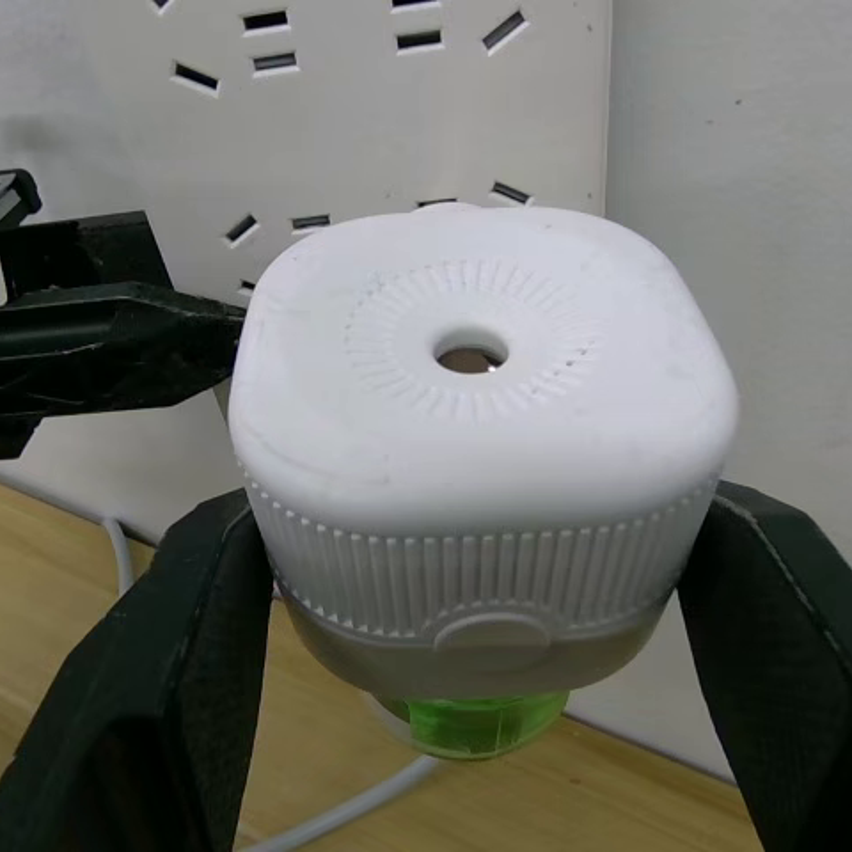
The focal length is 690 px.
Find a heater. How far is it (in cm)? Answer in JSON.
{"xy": [471, 428], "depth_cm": 7.0}
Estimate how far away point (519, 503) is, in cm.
6.7
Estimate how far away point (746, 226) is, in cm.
15.6
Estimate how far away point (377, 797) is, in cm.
27.5
